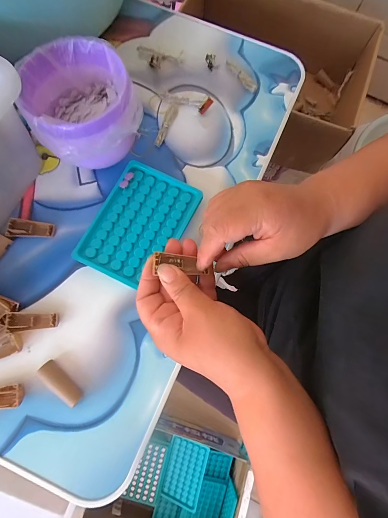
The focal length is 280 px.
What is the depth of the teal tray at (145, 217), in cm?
31.4
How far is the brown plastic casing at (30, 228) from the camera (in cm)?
31.5
